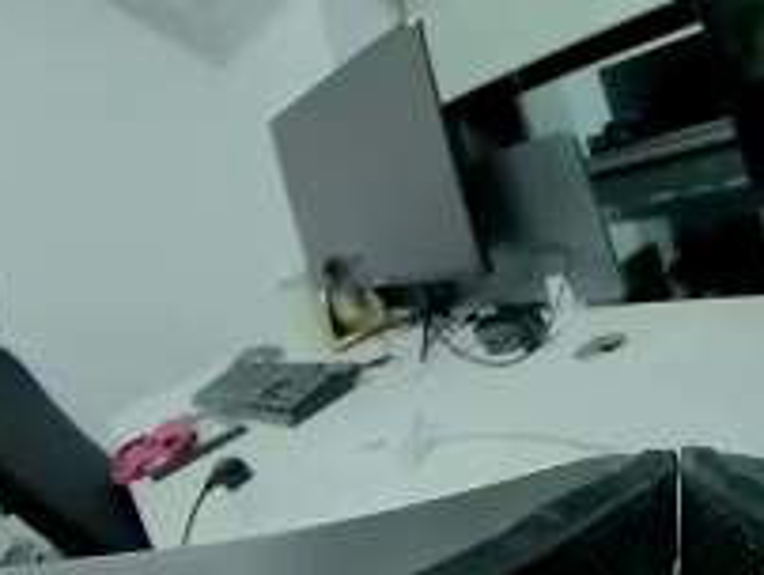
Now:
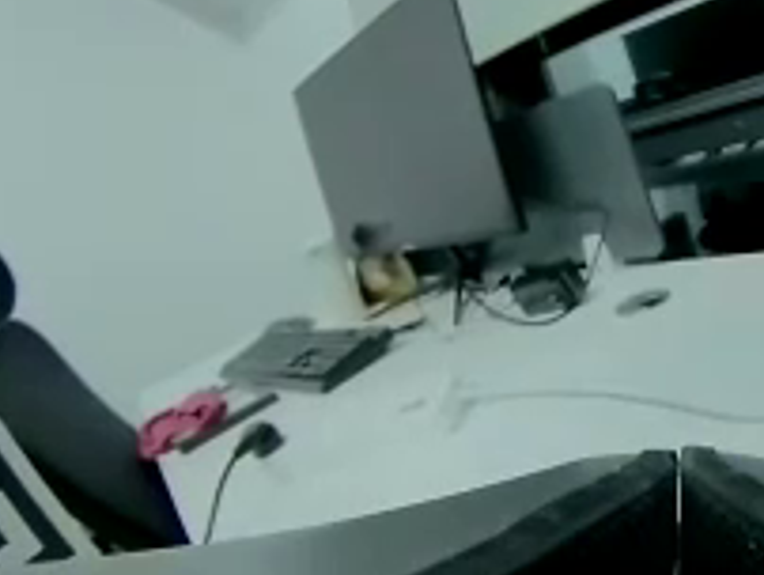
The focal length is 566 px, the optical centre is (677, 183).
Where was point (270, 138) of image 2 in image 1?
[243, 169]
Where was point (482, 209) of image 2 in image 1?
[449, 248]
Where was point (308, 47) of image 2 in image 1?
[285, 79]
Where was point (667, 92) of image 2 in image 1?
[633, 133]
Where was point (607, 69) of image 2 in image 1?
[579, 108]
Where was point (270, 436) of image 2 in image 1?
[239, 470]
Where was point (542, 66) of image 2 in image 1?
[517, 101]
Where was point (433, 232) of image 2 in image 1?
[402, 268]
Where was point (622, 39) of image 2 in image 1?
[596, 75]
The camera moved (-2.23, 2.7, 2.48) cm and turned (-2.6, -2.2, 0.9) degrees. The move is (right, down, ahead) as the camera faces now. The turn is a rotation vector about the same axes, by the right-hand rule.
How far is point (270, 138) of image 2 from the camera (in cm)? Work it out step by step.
Same point in image 1: (243, 169)
Lens distortion: too large to triangulate
Estimated depth ≈ 160.3 cm
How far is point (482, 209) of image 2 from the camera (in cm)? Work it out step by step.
Same point in image 1: (449, 248)
Lens distortion: too large to triangulate
Estimated depth ≈ 74.9 cm
